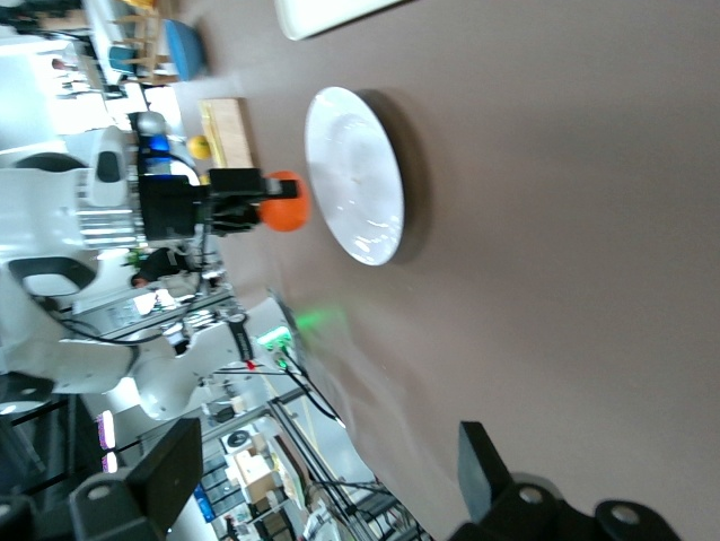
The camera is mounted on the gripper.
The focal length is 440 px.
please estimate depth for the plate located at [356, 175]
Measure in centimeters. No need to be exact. 59 cm
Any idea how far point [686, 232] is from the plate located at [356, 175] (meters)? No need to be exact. 0.40 m
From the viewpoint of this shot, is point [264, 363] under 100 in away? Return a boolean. True
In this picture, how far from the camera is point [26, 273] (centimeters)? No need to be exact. 49 cm
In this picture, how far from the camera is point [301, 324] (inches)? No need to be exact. 42 in
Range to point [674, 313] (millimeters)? 289 mm
